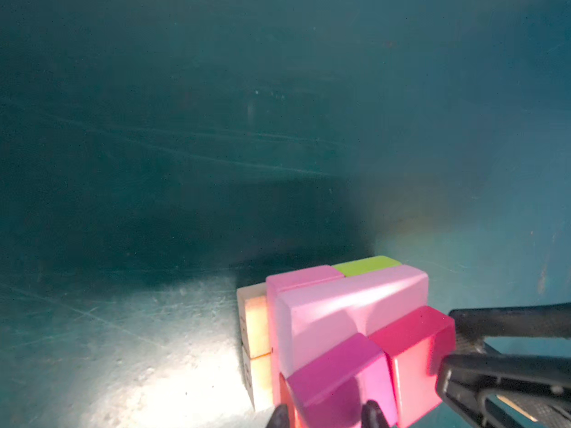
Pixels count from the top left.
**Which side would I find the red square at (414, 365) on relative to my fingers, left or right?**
Right

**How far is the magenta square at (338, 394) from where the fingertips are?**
Approximately 7 millimetres

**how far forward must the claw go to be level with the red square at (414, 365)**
Approximately 18 millimetres

